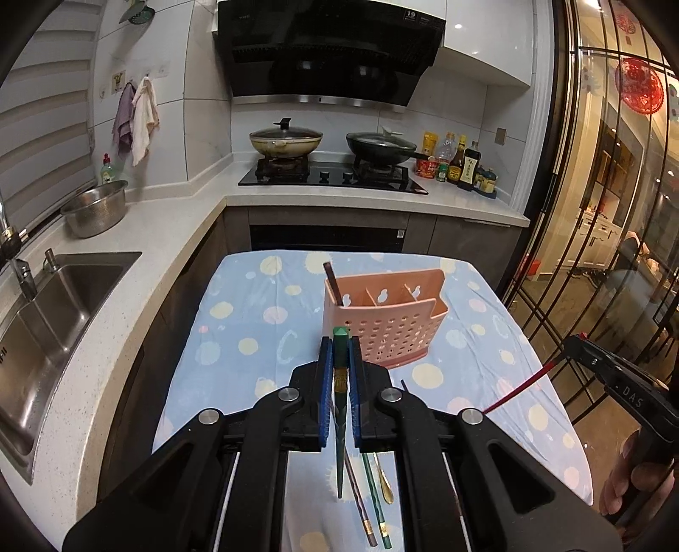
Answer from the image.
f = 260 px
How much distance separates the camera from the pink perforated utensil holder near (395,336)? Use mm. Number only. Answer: 353
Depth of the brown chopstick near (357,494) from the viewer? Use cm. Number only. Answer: 23.5
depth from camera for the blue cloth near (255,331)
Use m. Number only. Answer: 0.430
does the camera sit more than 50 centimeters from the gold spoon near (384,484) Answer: no
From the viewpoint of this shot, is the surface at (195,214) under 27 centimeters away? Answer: no
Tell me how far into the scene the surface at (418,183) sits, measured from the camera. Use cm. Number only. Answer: 116.2
